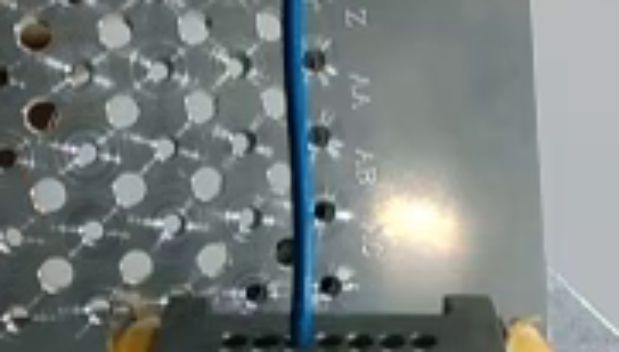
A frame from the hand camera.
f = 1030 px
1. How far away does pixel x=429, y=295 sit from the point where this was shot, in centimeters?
27.9
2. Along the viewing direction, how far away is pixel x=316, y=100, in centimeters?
27.2
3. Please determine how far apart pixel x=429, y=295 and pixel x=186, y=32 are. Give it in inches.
3.8
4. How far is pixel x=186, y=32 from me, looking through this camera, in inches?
10.5
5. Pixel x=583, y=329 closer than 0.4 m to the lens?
Yes.
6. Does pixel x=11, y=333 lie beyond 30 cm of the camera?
No.
